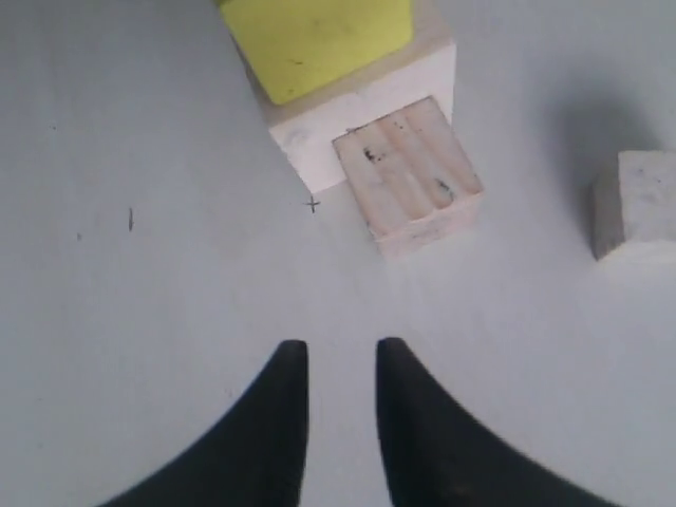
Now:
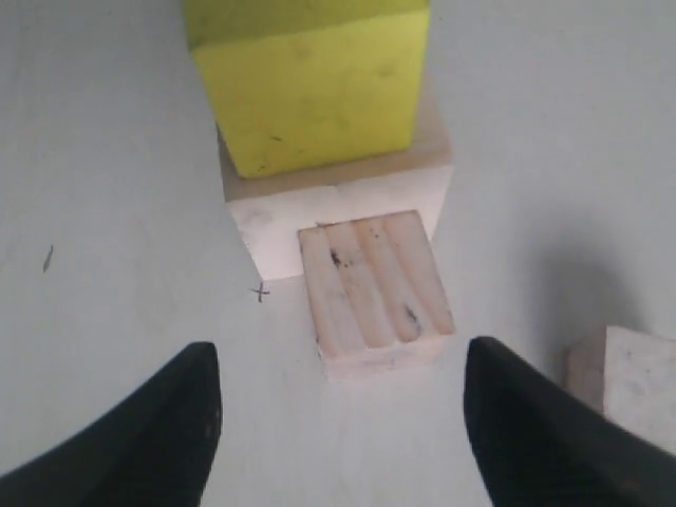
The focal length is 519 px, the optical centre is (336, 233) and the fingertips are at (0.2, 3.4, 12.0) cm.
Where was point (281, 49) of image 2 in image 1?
out of view
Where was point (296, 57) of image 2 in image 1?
out of view
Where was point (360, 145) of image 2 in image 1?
[369, 50]
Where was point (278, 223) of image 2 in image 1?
[314, 138]
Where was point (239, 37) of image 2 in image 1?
out of view
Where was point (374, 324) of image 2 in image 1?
[413, 200]
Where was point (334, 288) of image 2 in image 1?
[373, 180]
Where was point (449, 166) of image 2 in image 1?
[452, 45]
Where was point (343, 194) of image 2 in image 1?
[364, 98]
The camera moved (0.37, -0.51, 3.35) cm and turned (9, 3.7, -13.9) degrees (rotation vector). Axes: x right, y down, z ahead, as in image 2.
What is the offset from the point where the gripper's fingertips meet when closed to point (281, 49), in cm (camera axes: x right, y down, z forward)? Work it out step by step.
In image 1: out of view, so can't triangulate
Depth by eye ≈ 12.8 cm
Right of the camera = (x - centre x) * depth / focal length = (281 - 336) * 12.8 / 519 = -1.4 cm
Down from the camera = (y - centre y) * depth / focal length = (49 - 233) * 12.8 / 519 = -4.5 cm
Offset = (right, down, depth) - fingertips = (-1.4, -4.5, 12.8) - (0.2, 3.4, 12.0) = (-1.6, -7.9, 0.8) cm
Between the fingers? no
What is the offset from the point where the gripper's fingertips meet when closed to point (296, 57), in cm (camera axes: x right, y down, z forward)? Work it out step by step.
In image 1: out of view, so can't triangulate
Depth by eye ≈ 13.2 cm
Right of the camera = (x - centre x) * depth / focal length = (296 - 336) * 13.2 / 519 = -1.0 cm
Down from the camera = (y - centre y) * depth / focal length = (57 - 233) * 13.2 / 519 = -4.5 cm
Offset = (right, down, depth) - fingertips = (-1.0, -4.5, 13.2) - (0.2, 3.4, 12.0) = (-1.2, -7.9, 1.2) cm
Between the fingers? no
